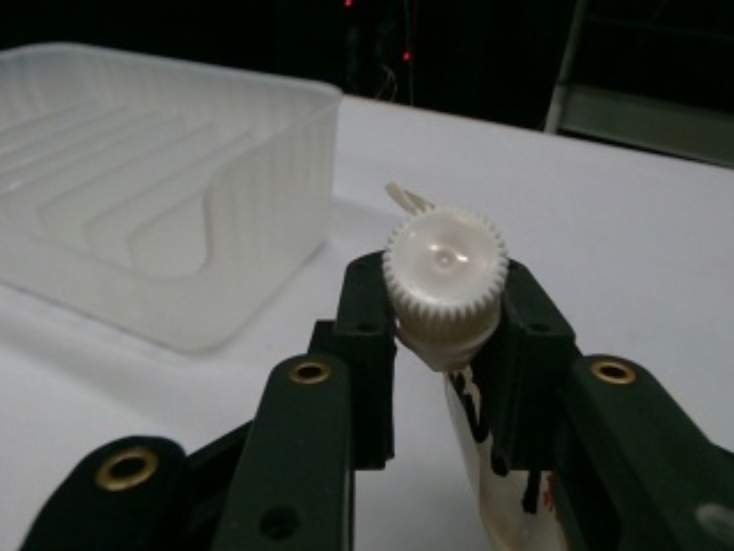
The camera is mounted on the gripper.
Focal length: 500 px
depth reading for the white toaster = No white toaster in view.
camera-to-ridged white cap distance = 0.08m.
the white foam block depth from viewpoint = Not found.
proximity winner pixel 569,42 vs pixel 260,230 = Pixel 260,230.
